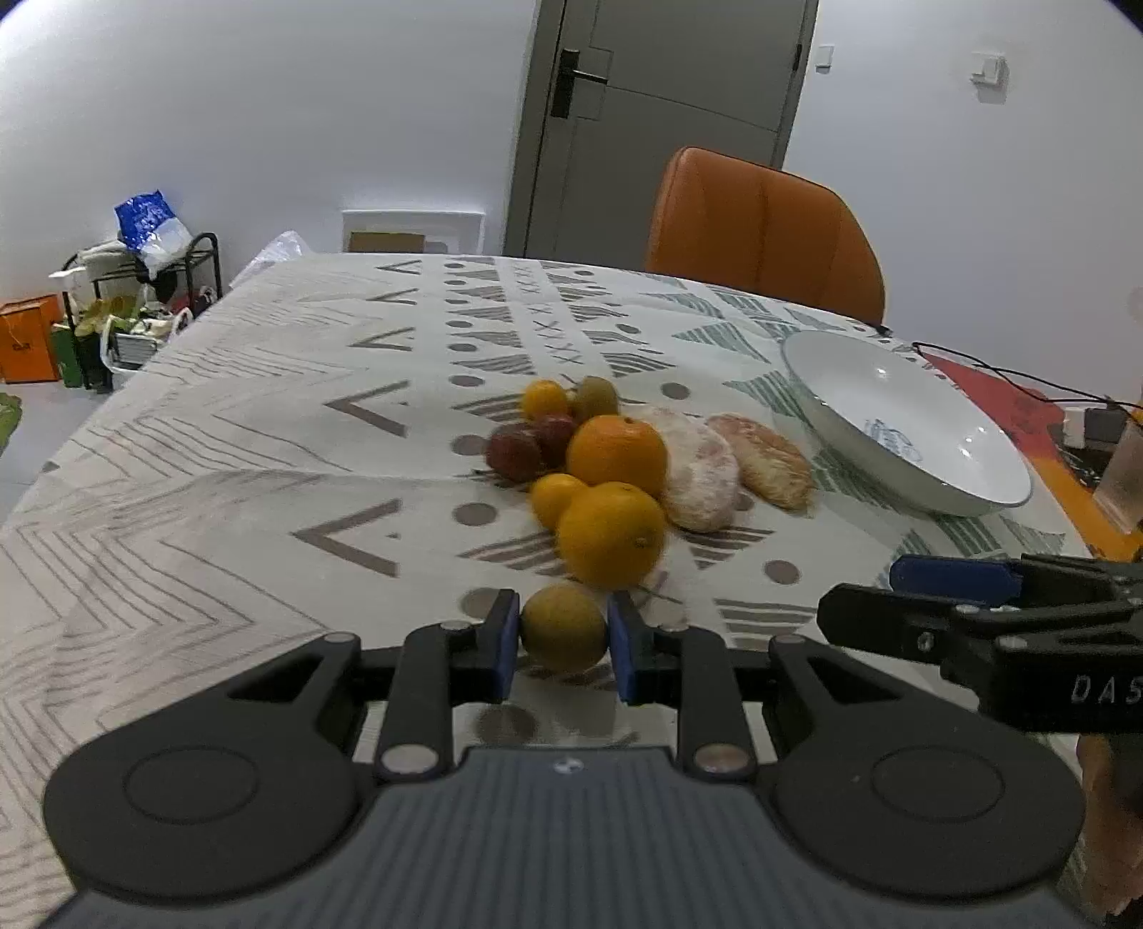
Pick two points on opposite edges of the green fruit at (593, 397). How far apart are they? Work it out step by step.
Actual size ≈ 2.3 cm
Edge pixels: (572, 403), (615, 391)
Size in the image = √((615 − 572)² + (403 − 391)²) = 45 px
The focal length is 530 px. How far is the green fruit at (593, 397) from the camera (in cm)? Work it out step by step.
Depth = focal length × actual size / size in the image = 530 × 2.3 / 45 = 27.1 cm
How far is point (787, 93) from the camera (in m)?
1.32
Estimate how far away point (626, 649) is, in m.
0.11
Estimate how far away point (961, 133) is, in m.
0.75
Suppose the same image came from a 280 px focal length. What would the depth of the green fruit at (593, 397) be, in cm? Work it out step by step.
Depth = focal length × actual size / size in the image = 280 × 2.3 / 45 = 14.3 cm
